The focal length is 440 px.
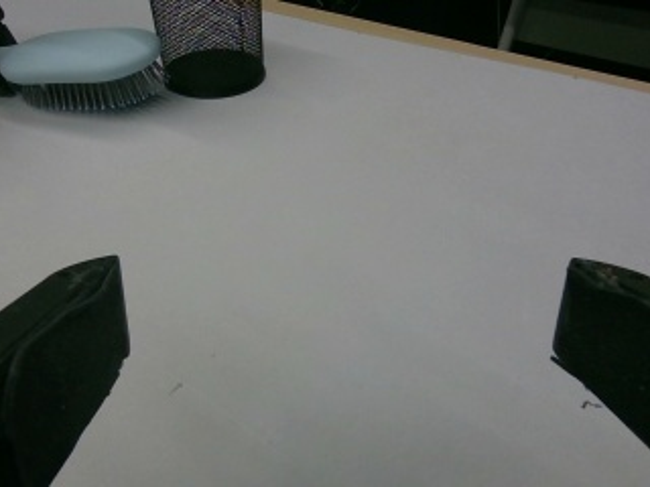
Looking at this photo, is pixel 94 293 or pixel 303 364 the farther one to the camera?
pixel 303 364

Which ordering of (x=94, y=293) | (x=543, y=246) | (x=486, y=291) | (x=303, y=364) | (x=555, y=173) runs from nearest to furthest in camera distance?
(x=94, y=293) < (x=303, y=364) < (x=486, y=291) < (x=543, y=246) < (x=555, y=173)

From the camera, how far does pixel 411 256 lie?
0.731 ft

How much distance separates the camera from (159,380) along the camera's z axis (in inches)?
6.64

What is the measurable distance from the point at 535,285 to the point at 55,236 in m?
0.240

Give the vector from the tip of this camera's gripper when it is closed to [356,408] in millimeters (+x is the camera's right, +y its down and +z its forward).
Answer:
(9, 55, 53)

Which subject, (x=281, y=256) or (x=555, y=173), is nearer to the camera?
(x=281, y=256)

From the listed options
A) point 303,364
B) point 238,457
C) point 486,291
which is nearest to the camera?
point 238,457

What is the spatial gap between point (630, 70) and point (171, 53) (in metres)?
1.722

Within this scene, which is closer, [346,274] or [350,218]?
[346,274]

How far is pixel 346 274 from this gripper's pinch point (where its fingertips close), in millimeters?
101

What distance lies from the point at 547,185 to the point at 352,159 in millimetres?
117

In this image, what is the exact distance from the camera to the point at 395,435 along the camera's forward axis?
6.26 inches

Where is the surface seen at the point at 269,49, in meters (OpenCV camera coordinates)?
(-0.052, -0.179, 0.404)

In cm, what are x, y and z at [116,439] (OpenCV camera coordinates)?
(-7.4, 7.0, 15.2)

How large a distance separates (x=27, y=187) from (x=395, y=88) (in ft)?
0.885

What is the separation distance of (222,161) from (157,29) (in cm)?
12.5

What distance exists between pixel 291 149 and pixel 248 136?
0.107ft

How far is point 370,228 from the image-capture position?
0.776ft

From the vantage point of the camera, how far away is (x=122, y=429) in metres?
0.155

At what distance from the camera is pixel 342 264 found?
21.7 cm

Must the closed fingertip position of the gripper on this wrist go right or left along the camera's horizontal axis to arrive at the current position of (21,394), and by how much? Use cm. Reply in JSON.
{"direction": "left", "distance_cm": 4.0}

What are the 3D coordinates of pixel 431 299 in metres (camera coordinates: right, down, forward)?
(0.048, 0.025, 0.204)

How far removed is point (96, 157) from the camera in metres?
0.272

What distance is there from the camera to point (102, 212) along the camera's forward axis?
23.5 centimetres

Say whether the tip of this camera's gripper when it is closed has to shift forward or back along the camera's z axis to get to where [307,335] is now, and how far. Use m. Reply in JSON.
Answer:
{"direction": "forward", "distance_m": 0.074}

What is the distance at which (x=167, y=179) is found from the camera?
25.8 centimetres
